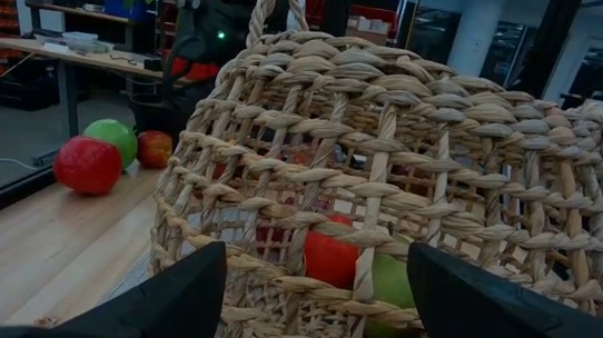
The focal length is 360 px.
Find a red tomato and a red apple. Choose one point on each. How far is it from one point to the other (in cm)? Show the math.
Red tomato: at (86, 163), depth ≈ 46.9 cm
Red apple: at (152, 139), depth ≈ 60.5 cm
Difference in the image plane ≈ 6.5 cm
Depth difference = 60.5 − 46.9 = 13.6 cm
Distance = √(difference in the image plane² + depth difference²) = √(6.5² + 13.6²) = 15.1 cm
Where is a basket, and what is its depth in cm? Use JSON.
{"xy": [356, 108], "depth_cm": 17.3}
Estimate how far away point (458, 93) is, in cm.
16.5
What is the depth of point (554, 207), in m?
0.16
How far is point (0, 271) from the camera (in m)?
0.34
